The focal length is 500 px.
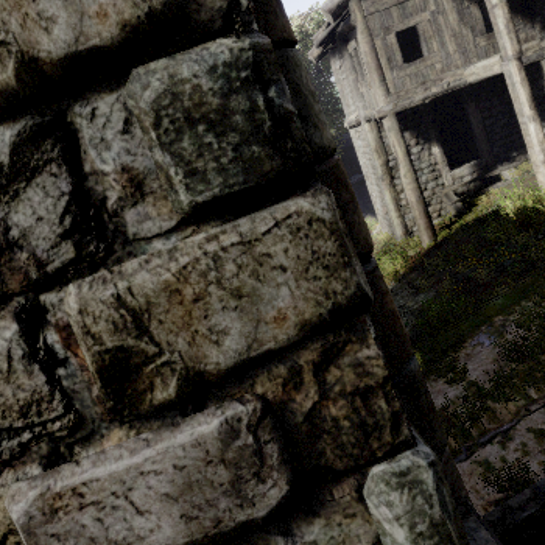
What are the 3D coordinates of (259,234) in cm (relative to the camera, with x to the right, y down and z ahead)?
(-5, -16, 196)

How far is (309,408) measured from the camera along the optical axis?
2186mm

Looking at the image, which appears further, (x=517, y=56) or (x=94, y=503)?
(x=517, y=56)

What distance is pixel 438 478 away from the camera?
7.45 feet

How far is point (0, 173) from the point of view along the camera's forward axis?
1.84 metres

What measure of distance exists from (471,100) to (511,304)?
31.6 feet

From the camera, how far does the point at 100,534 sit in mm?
2113

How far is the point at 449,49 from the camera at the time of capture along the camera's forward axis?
1299cm

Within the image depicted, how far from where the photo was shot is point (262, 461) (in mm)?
2134

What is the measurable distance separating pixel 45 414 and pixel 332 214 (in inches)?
53.7

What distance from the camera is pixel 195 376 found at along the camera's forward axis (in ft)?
6.66

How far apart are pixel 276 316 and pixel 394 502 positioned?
35.9 inches

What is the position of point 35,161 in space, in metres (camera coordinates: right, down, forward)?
(-0.89, -0.43, 1.85)

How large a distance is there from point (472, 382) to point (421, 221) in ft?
25.4

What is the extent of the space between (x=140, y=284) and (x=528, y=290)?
314 inches

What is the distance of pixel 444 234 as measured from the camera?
13899 mm

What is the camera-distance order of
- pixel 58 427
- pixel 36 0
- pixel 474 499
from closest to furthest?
pixel 36 0 → pixel 58 427 → pixel 474 499

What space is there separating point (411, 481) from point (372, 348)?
567 mm

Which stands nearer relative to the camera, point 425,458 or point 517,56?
point 425,458

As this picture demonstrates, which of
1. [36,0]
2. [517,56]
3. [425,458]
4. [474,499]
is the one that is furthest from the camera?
[517,56]

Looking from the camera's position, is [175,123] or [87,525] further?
[87,525]

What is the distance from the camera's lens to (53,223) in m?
1.90

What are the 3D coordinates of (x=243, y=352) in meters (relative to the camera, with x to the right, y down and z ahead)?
(-0.11, 0.30, 2.04)
